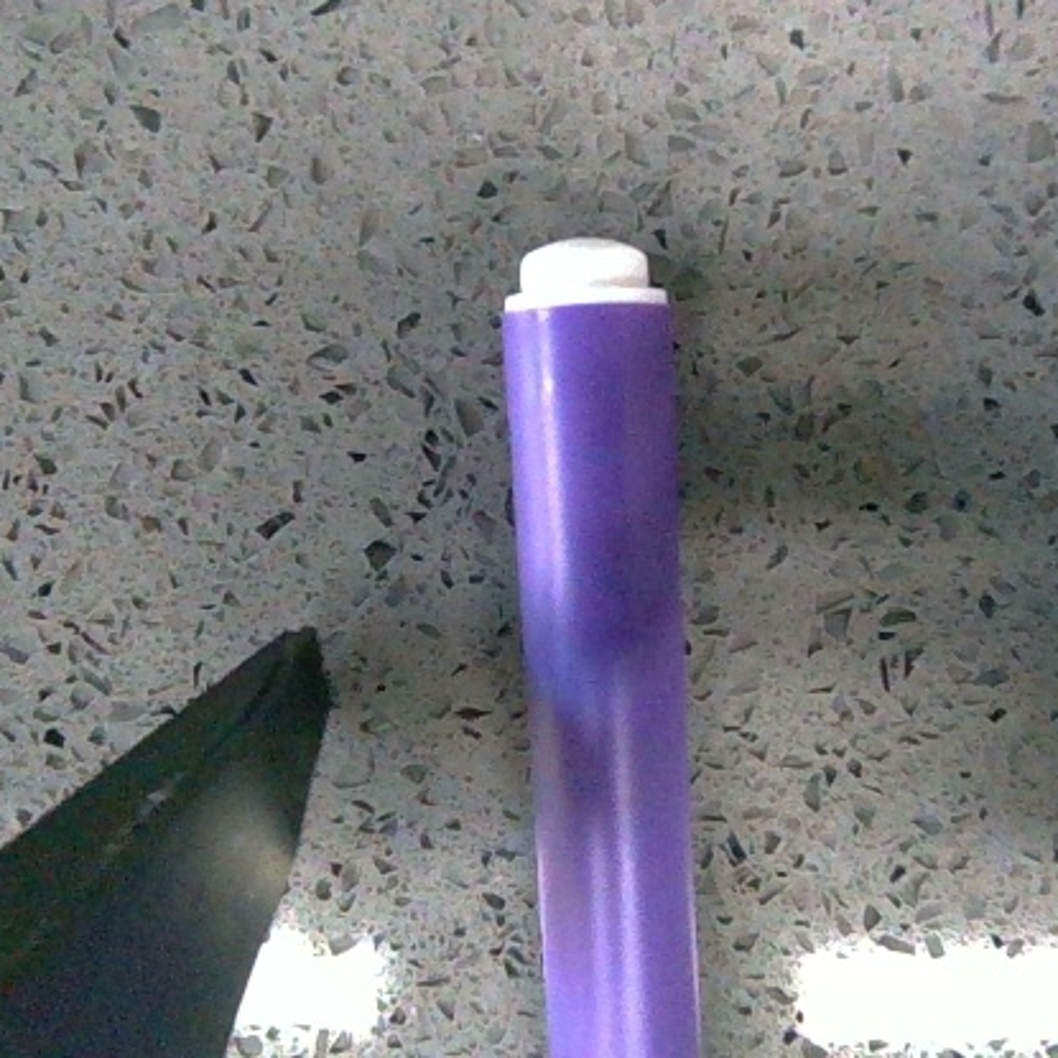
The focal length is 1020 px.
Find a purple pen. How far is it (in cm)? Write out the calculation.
Pixel: (587, 325)
Opposite edges: (526, 654), (684, 645)
Size in pixels = √((684 - 526)² + (654 - 645)²) = 158 px
True size ≈ 1.4 cm
Distance from the camera = focal length · true size / size in pixels = 1020 · 1.4 / 158 = 9.0 cm
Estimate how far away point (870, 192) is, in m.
0.100
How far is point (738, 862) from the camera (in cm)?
10.5
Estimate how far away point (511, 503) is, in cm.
10.2
